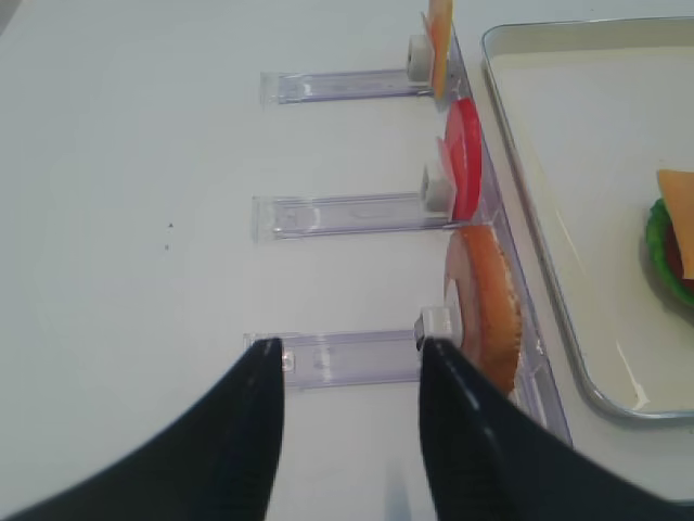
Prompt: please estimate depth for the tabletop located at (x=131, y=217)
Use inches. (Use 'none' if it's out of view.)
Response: 16.9 inches.

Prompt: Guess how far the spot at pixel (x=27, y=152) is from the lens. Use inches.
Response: 18.9 inches.

